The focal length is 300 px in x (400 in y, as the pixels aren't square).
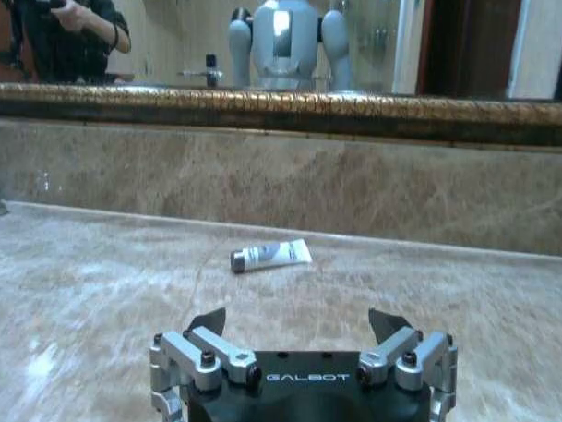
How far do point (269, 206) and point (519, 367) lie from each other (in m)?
0.38

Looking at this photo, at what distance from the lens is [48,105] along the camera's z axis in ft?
1.84

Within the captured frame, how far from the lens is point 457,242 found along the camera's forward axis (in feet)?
1.62

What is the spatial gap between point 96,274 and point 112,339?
13.0 centimetres

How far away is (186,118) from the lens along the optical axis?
530 millimetres

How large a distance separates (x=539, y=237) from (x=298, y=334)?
43.8cm

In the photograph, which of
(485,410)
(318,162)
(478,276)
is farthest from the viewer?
(318,162)

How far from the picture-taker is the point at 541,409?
8.93 inches

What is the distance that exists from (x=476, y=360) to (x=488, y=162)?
0.957ft

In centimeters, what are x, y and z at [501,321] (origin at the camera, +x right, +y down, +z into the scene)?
(24.1, 9.1, 32.2)

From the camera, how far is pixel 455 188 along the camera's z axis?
480 mm

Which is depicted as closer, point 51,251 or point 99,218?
point 51,251

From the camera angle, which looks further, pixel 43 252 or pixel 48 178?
pixel 48 178

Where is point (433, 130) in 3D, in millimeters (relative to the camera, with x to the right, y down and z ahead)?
(239, -95, 470)

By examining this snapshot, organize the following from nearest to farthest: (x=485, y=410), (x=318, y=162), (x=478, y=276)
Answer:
1. (x=485, y=410)
2. (x=478, y=276)
3. (x=318, y=162)

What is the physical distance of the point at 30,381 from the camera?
0.23 metres

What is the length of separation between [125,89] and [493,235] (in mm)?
650

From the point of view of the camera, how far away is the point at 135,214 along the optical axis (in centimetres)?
57.8

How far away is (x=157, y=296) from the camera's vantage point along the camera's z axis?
34.4 cm

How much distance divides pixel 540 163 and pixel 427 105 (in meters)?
0.19

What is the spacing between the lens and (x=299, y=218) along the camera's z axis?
52.9 centimetres

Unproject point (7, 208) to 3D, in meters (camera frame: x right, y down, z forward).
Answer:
(-0.535, -0.004, 0.583)

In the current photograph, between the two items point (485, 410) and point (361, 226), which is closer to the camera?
point (485, 410)
